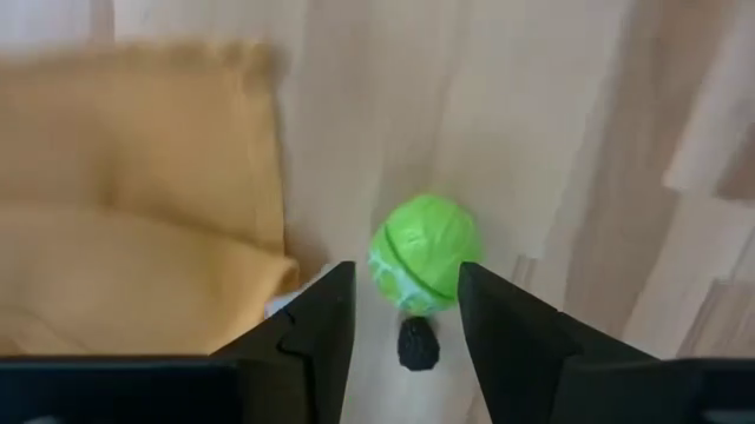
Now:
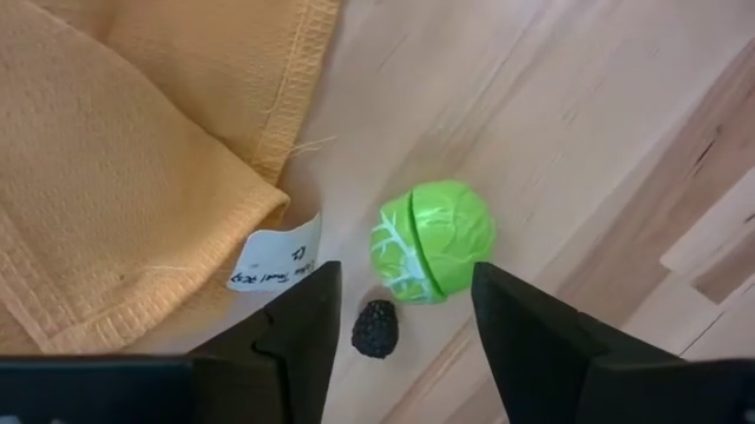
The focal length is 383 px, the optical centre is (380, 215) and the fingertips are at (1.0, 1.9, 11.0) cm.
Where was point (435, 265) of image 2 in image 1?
[426, 276]
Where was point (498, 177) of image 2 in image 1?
[465, 173]
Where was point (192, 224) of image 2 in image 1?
[227, 311]
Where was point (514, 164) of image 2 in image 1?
[474, 155]
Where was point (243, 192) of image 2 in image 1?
[259, 272]
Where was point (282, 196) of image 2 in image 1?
[289, 263]
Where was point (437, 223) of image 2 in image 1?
[412, 241]
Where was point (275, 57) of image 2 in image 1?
[239, 161]
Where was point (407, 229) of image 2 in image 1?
[391, 255]
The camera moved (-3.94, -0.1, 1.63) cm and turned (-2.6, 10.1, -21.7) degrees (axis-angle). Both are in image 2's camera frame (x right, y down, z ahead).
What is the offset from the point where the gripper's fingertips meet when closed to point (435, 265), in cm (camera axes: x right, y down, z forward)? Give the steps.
In image 1: (426, 276)
Lens distortion: small
Without the rotation = (426, 276) rotated by (2.6, -10.1, 21.7) degrees = (337, 259)
Disparity in x = 337 - 435 = -98 px
Pixels from centre = 337 - 380 = -43 px
Depth = (focal length × move right - pixels from centre × move ahead) / disparity = (383 × (-3.94) - (-43) × 1.63) / (-98) = (-1509.02 - (-70.09)) / (-98) = -1438.93 / (-98) = 14.7 cm
Right of the camera = (x - centre x) × depth / focal length = (435 - 380) × 14.7 / 383 = 2.1 cm
Down from the camera = (y - centre y) × depth / focal length = (265 - 215) × 14.7 / 383 = 1.9 cm
Offset = (right, down, depth) - fingertips = (2.1, 1.9, 14.7) - (1.0, 1.9, 11.0) = (1.1, 0.0, 3.7) cm
If I closed now, would that point be between the fingertips? no
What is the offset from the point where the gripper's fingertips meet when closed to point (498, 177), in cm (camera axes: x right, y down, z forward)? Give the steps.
In image 1: (465, 173)
Lens distortion: small
Without the rotation = (465, 173) rotated by (2.6, -10.1, 21.7) degrees = (410, 178)
Disparity in x = 410 - 498 = -88 px
Pixels from centre = 410 - 380 = 30 px
Depth = (focal length × move right - pixels from centre × move ahead) / disparity = (383 × (-3.94) - 30 × 1.63) / (-88) = (-1509.02 - 48.9) / (-88) = -1557.92 / (-88) = 17.7 cm
Right of the camera = (x - centre x) × depth / focal length = (498 - 380) × 17.7 / 383 = 5.5 cm
Down from the camera = (y - centre y) × depth / focal length = (177 - 215) × 17.7 / 383 = -1.8 cm
Offset = (right, down, depth) - fingertips = (5.5, -1.8, 17.7) - (1.0, 1.9, 11.0) = (4.5, -3.7, 6.7) cm
If I closed now, would that point be between the fingertips? no
